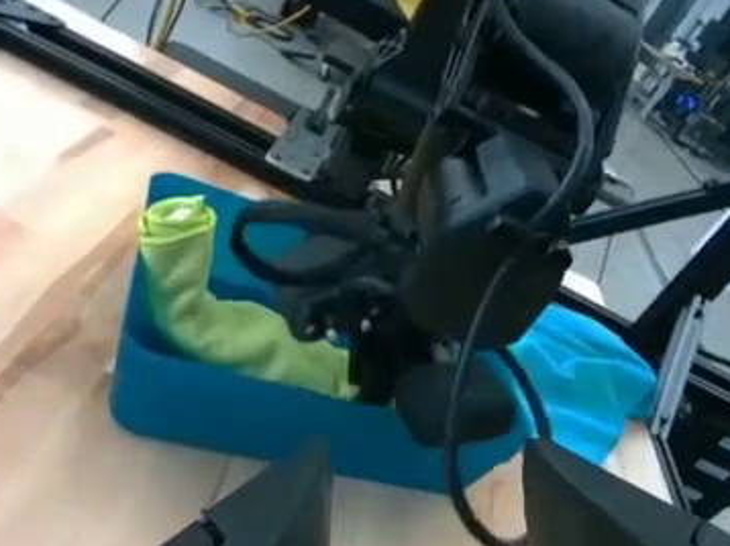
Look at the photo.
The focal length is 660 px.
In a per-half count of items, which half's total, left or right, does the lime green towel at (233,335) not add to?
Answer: Right
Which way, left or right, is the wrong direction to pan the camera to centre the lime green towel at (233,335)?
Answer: Right
